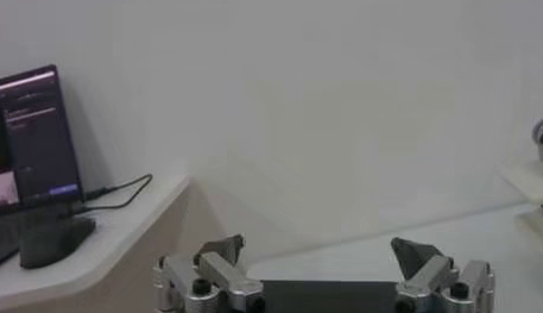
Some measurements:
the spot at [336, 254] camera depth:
0.714 m.
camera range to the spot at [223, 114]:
0.714 m.
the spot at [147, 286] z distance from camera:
0.830 m.
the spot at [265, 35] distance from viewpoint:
0.667 m.
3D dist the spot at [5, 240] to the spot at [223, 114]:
0.383 m.
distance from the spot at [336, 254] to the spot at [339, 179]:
0.137 m.
